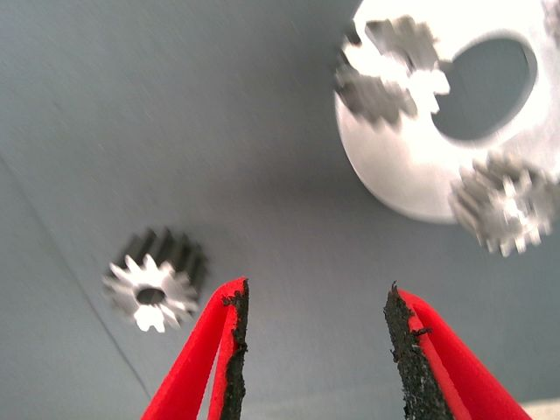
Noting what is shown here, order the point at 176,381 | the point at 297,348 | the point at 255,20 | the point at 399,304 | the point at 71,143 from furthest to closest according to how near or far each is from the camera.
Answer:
the point at 297,348, the point at 71,143, the point at 255,20, the point at 399,304, the point at 176,381

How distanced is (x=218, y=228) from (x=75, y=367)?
0.163m

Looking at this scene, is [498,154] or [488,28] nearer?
[488,28]

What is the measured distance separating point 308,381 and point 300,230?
142 millimetres

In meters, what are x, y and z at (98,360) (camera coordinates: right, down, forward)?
(-0.136, 0.106, 0.246)

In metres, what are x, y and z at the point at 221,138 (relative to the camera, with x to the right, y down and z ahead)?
(-0.032, -0.038, 0.173)

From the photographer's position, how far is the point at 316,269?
0.714ft

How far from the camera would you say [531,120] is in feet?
0.559

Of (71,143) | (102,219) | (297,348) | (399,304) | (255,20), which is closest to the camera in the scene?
(399,304)

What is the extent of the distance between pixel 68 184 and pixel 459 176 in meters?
0.209

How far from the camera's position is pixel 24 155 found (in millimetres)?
171

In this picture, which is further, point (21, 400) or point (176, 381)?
point (21, 400)

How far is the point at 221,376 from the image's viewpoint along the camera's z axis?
0.223ft

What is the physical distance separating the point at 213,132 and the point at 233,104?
1.7 centimetres

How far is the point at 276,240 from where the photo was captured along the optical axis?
0.672 feet

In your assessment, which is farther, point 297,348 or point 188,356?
point 297,348

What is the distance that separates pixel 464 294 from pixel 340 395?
5.19 inches

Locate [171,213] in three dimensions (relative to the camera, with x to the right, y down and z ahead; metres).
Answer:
(-0.064, -0.001, 0.192)

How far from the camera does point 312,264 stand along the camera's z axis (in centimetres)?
21.5

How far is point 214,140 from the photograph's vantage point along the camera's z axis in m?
0.174

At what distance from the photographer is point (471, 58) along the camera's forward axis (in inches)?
6.28

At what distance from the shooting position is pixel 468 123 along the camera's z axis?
0.174 metres

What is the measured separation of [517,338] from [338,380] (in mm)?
143
